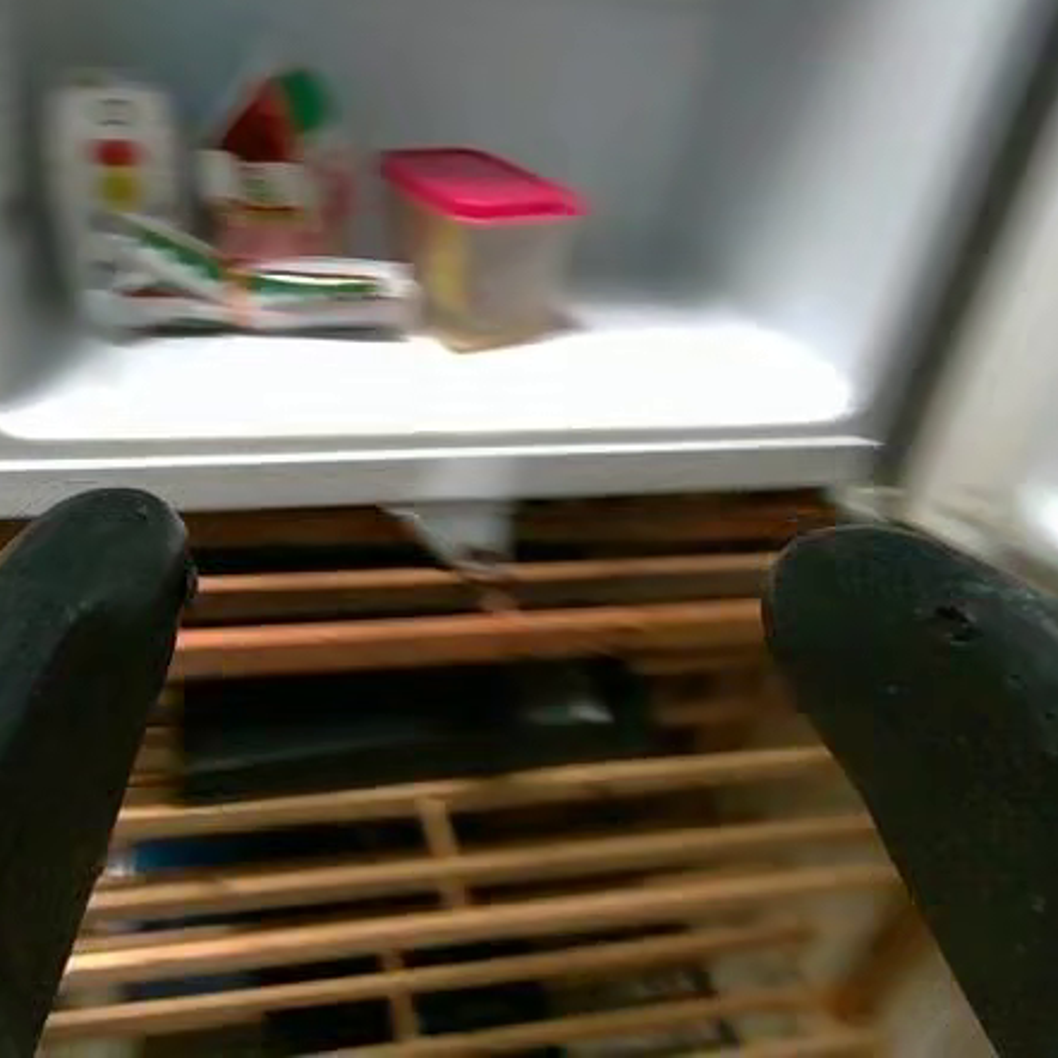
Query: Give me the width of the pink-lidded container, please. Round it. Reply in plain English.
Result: Around 7 centimetres across.
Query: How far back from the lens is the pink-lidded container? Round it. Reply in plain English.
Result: Close to 40 centimetres.
